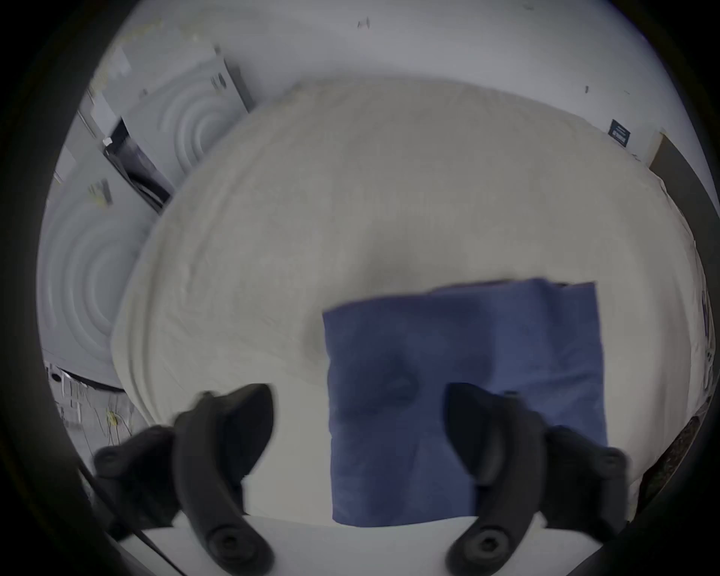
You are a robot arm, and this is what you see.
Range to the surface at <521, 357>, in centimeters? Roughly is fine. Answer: ~14 cm
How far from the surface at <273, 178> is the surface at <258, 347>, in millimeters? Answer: ~265 mm
